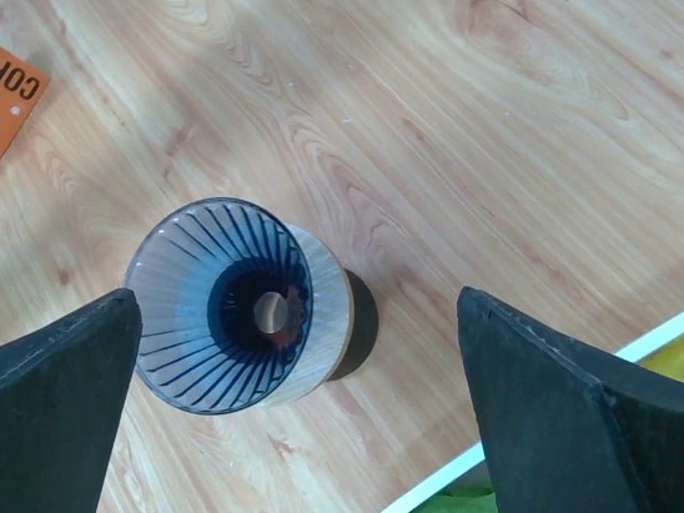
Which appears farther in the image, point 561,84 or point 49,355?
point 561,84

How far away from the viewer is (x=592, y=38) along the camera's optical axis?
0.41 metres

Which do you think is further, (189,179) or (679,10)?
(189,179)

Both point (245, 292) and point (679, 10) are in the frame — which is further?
point (679, 10)

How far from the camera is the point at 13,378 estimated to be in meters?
0.08

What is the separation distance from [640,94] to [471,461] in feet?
0.94

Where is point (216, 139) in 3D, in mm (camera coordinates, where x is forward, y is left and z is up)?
(476, 114, 107)

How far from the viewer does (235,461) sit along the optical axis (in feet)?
1.39

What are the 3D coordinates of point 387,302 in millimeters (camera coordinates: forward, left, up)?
(415, -34, -35)

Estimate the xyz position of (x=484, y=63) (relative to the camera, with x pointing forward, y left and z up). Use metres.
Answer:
(0.428, -0.112, 0.153)

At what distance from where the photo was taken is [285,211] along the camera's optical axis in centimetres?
44.9

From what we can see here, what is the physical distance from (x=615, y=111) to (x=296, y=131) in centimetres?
24.4

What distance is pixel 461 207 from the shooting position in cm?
41.3

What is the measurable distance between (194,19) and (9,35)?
0.787 ft

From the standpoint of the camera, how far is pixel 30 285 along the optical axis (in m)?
0.50

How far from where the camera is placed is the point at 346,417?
1.339 ft

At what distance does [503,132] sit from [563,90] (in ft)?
0.17

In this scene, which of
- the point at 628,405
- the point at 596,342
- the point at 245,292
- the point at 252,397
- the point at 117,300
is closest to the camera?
the point at 628,405

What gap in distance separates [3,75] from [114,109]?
0.361 feet

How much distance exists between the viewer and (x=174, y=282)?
0.27 metres

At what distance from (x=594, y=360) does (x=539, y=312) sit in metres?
0.31

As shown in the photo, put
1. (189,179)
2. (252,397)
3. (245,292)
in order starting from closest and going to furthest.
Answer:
1. (252,397)
2. (245,292)
3. (189,179)

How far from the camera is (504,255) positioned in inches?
15.76
